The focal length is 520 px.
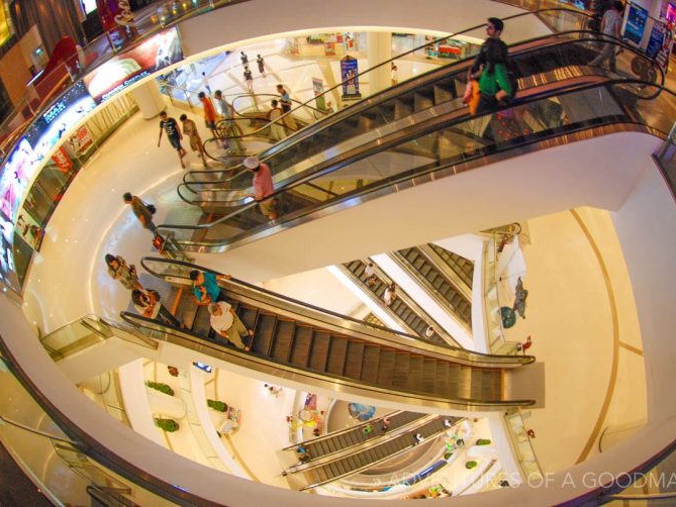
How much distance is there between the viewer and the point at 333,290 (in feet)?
57.3

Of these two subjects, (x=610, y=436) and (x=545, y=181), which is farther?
(x=610, y=436)

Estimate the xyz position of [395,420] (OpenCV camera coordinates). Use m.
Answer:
(1.80, 5.20, 16.05)

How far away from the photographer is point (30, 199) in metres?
9.40

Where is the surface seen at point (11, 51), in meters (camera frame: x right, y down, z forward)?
(-4.99, -3.10, 8.05)

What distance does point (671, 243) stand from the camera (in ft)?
16.9

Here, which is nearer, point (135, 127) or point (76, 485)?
point (76, 485)

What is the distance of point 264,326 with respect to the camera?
8.32 meters

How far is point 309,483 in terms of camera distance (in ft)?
48.3

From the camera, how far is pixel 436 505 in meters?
5.24

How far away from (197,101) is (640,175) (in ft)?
32.2

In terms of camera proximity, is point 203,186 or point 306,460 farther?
point 306,460

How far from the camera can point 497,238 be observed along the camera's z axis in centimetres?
991

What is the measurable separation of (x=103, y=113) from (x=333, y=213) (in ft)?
22.9

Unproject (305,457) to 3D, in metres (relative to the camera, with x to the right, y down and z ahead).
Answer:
(-0.91, 5.79, 14.74)

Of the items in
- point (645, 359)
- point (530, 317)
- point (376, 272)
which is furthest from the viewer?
point (376, 272)

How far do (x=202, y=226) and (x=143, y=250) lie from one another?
1921 mm

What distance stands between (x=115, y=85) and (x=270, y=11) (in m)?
3.05

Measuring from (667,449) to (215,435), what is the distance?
10.4m

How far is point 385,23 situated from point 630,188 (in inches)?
209

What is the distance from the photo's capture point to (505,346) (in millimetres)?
9653

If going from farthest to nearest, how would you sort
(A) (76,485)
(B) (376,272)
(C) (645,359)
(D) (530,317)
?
(B) (376,272) > (D) (530,317) > (C) (645,359) > (A) (76,485)

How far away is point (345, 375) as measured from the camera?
28.4 ft
